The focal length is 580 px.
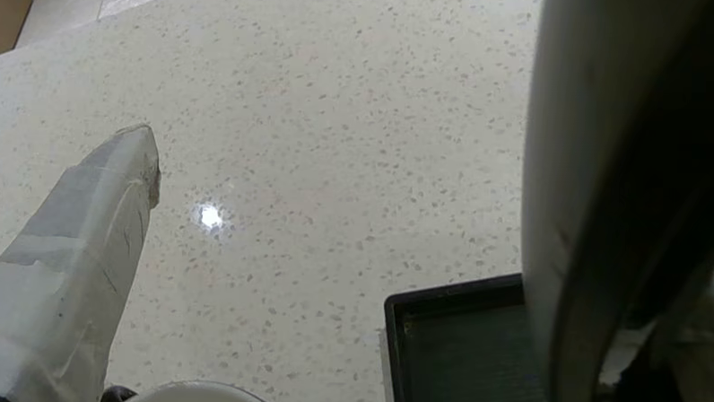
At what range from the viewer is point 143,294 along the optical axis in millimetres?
324

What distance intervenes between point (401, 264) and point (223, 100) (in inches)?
7.27

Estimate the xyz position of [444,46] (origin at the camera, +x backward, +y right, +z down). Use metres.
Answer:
(-0.364, 0.054, -0.097)

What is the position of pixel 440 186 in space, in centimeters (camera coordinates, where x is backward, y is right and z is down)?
(-30.9, 4.3, -0.8)

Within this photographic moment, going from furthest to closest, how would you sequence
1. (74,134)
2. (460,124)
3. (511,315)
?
(74,134)
(460,124)
(511,315)

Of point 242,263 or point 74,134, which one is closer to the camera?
point 242,263

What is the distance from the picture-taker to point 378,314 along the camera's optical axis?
27.8 centimetres

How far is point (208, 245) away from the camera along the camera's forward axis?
33.0 cm

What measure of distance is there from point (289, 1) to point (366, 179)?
188 mm

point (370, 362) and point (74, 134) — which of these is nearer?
point (370, 362)

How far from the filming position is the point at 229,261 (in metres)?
0.32

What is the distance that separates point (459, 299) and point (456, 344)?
0.062 feet

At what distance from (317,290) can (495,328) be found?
0.09 m

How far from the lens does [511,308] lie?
255mm

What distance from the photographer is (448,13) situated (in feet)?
1.24

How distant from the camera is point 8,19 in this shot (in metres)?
2.25

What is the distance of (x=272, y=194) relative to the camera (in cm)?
33.7
